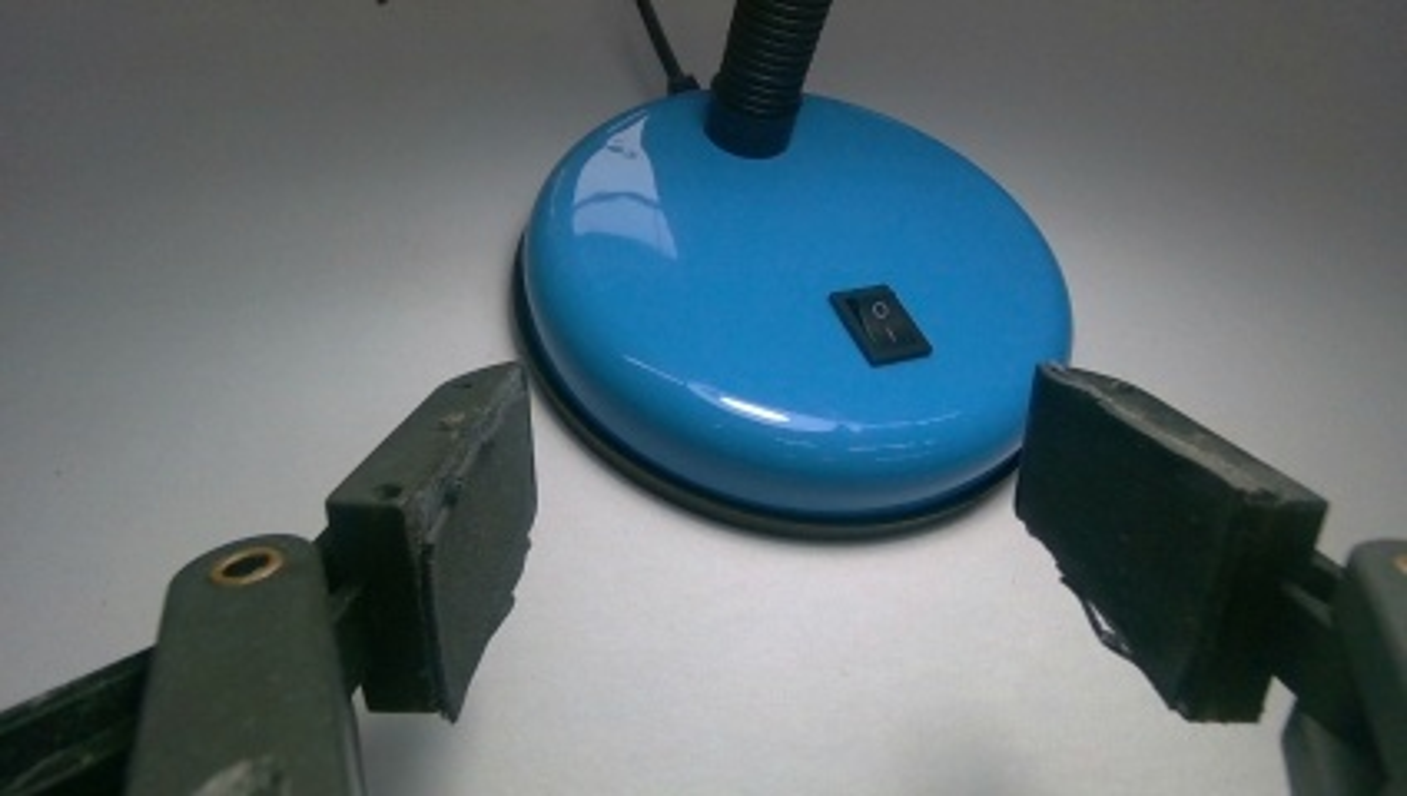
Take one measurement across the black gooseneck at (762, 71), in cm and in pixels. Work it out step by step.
Real size: about 2.0 cm
Edge pixels: (725, 60), (802, 83)
Size in pixels = sqrt((802 - 725)^2 + (83 - 60)^2) = 80 px
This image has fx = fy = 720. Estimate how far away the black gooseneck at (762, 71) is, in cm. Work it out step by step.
Distance from the camera = focal length * real size / size in pixels = 720 * 2.0 / 80 = 18.0 cm
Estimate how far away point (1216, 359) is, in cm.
20.7
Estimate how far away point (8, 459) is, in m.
0.139
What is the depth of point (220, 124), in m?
0.211
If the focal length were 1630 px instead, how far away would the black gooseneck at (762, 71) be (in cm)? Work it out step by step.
Distance from the camera = focal length * real size / size in pixels = 1630 * 2.0 / 80 = 40.8 cm
